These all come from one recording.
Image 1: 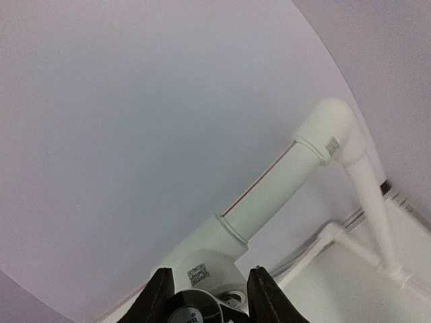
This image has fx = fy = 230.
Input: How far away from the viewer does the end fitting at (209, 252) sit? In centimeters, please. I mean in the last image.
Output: 14.1
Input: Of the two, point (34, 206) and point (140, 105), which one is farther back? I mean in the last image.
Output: point (34, 206)
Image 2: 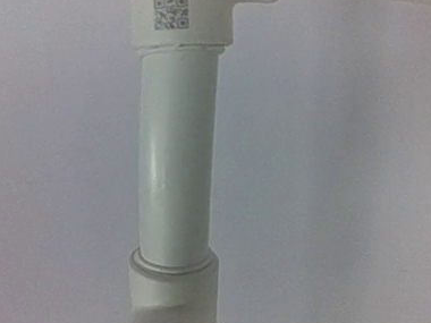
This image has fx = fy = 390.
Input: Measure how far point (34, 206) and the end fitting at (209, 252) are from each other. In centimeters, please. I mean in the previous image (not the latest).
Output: 53.1
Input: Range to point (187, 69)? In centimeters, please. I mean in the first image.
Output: 35.4
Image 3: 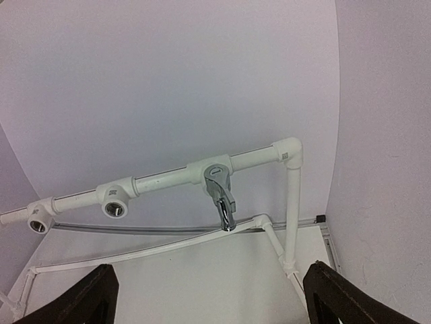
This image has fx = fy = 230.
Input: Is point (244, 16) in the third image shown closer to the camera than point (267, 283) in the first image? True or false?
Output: false
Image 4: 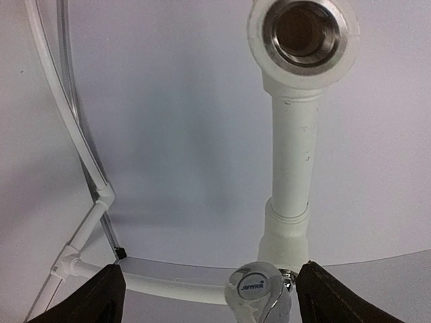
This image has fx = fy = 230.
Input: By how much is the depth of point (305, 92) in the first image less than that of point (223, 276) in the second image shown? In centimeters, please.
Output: 7.5
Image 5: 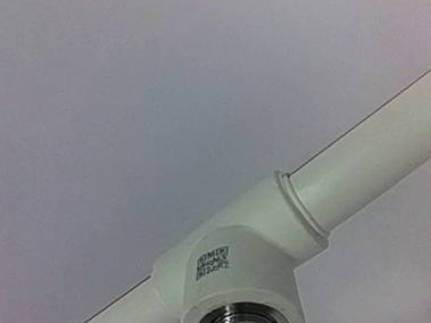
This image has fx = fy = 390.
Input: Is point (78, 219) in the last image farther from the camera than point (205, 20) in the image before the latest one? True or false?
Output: true
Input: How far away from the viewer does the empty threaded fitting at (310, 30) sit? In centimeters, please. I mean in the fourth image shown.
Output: 6.3
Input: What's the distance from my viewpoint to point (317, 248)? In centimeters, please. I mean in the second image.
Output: 41.6
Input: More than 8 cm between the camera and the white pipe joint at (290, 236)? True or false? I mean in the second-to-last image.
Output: true
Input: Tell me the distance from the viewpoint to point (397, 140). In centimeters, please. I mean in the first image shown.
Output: 32.8
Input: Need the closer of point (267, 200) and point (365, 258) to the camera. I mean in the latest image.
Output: point (267, 200)
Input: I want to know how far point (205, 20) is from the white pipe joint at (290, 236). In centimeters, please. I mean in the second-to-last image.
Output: 35.6
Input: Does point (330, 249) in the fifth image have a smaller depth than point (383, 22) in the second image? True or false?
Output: false
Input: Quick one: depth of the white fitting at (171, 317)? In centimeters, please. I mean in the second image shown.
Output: 12.5
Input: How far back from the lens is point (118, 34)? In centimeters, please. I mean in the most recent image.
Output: 36.5
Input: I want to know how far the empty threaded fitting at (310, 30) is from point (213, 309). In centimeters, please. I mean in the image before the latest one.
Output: 48.7
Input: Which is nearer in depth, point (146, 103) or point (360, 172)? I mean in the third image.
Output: point (360, 172)
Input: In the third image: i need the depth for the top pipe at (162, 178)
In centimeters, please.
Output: 33.3
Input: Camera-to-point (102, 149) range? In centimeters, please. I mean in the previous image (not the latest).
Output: 47.5
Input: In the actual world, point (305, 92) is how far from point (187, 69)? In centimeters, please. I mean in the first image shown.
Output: 20.7
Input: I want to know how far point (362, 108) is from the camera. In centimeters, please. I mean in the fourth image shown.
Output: 33.8
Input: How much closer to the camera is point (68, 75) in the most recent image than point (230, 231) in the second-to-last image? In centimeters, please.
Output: 8.0
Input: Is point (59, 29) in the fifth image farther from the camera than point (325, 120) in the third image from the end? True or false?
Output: false
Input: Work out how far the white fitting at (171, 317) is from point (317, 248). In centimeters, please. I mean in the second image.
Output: 32.1
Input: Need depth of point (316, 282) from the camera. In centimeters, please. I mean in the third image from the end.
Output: 8.9
